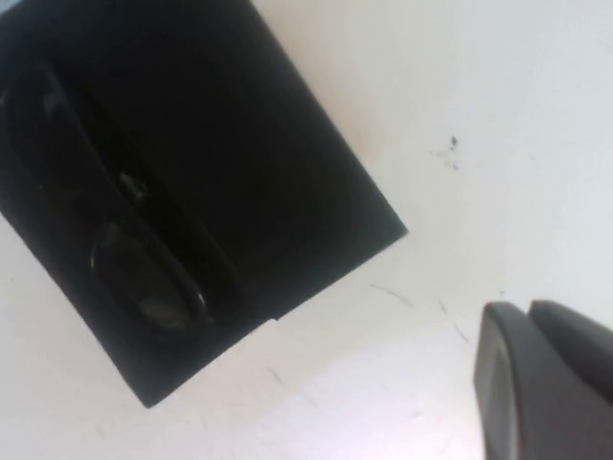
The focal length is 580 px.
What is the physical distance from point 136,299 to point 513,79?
23.6cm

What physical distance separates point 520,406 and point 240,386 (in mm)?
253

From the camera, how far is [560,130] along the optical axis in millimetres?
329

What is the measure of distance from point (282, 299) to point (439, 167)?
0.135m

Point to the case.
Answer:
(248, 162)

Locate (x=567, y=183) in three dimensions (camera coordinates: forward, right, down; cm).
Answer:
(32.9, 14.8, -3.3)

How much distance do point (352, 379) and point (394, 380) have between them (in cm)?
2.3

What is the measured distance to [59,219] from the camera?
0.244 m

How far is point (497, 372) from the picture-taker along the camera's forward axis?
10.8cm

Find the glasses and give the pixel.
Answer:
[144, 279]

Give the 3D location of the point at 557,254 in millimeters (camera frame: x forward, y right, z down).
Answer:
(327, 141, 7)

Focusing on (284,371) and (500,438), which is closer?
(500,438)

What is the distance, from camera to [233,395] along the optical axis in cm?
31.9

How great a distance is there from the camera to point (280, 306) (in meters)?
0.247

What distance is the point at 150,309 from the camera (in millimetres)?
245

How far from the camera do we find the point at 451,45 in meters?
0.327

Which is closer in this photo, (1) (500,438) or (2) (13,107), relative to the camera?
(1) (500,438)

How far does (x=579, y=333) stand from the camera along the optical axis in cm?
10.0
